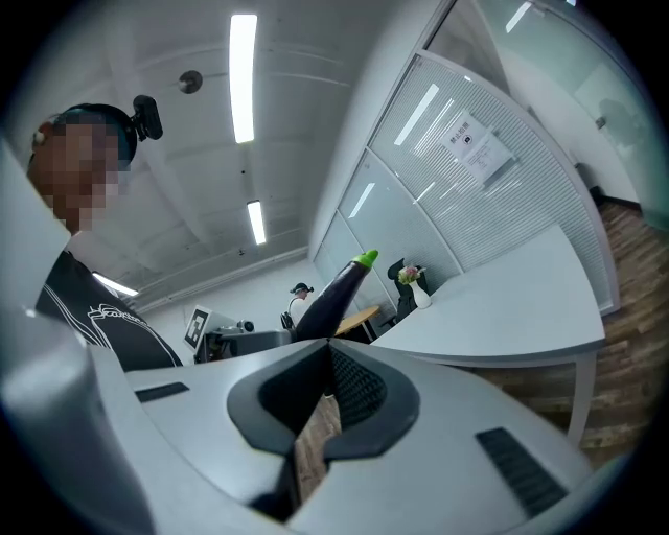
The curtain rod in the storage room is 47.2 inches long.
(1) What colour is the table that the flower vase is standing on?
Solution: White.
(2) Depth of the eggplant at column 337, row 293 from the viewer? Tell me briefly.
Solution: That's 17 cm.
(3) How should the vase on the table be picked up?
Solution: Gently, keeping it upright.
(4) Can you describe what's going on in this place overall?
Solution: This is a wide fisheye view of a bright indoor room with long ceiling lights, glass partitions and a wood-look floor. A gripper in the foreground has a dark purple vegetable between its jaws, near a table with a small vase of flowers. A person wearing a head-mounted device is on the left, and someone else is visible farther back.
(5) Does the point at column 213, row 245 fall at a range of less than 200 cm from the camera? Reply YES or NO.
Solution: NO
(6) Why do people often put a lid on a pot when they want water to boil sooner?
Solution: A lid traps heat and steam, so the water warms up faster.
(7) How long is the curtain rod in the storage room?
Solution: The curtain rod in the storage room is 47.2 inches long.
